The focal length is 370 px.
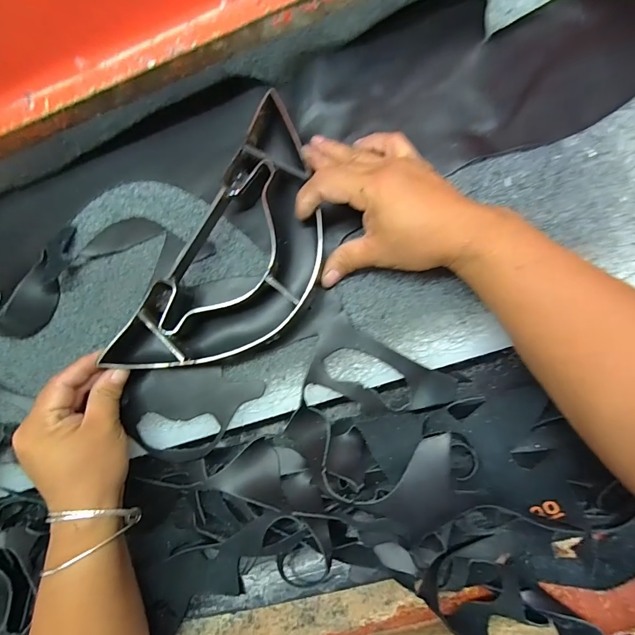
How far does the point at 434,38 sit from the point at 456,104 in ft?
0.210

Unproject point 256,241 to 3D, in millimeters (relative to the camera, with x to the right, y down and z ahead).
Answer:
(-55, -68, 334)

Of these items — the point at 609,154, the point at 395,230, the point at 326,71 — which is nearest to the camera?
the point at 395,230

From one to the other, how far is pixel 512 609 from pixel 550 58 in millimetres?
410

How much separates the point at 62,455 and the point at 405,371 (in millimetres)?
264

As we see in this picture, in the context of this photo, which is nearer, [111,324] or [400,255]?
[400,255]

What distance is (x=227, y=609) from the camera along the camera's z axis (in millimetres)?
312

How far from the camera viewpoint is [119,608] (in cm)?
26.9

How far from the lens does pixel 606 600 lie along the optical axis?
0.276 metres

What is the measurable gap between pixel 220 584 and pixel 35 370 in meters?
0.259

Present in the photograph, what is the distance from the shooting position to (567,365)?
8.81 inches

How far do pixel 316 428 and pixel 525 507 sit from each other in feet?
0.548

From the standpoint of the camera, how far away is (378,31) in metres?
0.334

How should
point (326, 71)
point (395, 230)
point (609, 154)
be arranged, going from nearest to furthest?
point (395, 230), point (609, 154), point (326, 71)

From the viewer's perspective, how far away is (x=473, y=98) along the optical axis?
31.3 centimetres

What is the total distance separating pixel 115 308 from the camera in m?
0.349

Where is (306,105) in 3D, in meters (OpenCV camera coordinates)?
(-0.010, -0.187, 0.330)

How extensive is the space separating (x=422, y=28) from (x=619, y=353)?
1.012 ft

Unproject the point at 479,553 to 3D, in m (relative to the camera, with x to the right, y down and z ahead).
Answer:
(0.121, 0.177, 0.280)

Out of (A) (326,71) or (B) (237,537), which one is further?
(A) (326,71)

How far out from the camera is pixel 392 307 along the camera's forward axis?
30.8cm

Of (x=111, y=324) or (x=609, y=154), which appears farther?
(x=111, y=324)

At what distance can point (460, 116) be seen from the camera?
0.314 meters
